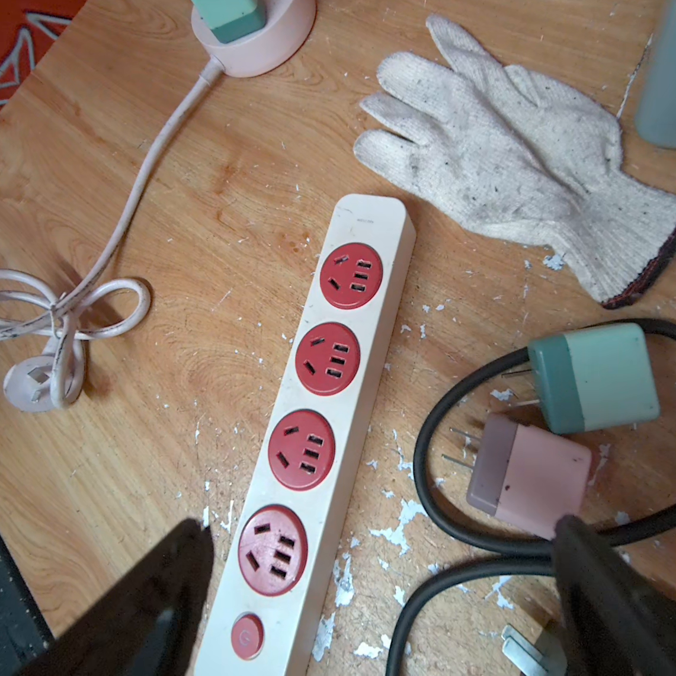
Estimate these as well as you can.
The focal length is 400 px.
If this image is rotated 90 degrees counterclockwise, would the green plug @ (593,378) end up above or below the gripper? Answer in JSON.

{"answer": "above"}

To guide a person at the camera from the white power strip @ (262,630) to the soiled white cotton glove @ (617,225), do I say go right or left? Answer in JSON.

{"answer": "right"}

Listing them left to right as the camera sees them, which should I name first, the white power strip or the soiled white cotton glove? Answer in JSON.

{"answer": "the white power strip"}

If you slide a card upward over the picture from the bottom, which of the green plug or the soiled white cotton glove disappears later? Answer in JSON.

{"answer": "the soiled white cotton glove"}

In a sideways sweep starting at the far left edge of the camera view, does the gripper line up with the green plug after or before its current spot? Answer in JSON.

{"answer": "after"}

